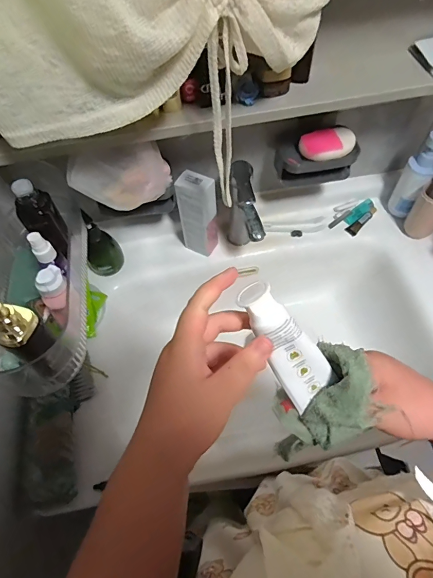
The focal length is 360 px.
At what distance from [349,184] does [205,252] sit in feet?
1.132

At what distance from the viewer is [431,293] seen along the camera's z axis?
26.60 inches

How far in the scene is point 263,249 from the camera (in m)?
0.744

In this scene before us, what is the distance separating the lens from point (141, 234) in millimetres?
736

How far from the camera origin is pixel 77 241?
0.501 meters

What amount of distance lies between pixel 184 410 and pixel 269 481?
33.1cm

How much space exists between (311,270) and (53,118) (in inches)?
21.30

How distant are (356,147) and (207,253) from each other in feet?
1.078

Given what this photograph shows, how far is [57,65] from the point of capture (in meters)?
0.352

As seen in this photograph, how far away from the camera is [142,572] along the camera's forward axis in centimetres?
23.1

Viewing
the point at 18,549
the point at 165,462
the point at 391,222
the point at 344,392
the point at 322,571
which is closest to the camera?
the point at 322,571

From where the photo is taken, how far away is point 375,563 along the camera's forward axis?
18.0cm

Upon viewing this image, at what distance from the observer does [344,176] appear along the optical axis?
0.645 meters

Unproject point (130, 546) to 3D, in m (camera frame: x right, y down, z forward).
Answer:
(-0.056, 0.168, 0.233)

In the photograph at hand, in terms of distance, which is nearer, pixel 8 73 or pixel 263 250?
pixel 8 73

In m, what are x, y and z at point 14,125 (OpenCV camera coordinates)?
(-0.213, -0.171, 0.377)

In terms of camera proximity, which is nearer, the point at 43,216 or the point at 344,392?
the point at 344,392

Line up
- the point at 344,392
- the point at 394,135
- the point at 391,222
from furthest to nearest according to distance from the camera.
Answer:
the point at 391,222, the point at 394,135, the point at 344,392

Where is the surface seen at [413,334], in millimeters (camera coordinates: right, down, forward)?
(370, 86, 673)

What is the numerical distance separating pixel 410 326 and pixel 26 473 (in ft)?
2.232

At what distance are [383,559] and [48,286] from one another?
1.234 ft

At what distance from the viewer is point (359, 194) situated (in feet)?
2.558

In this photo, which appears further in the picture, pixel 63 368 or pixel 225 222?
pixel 225 222
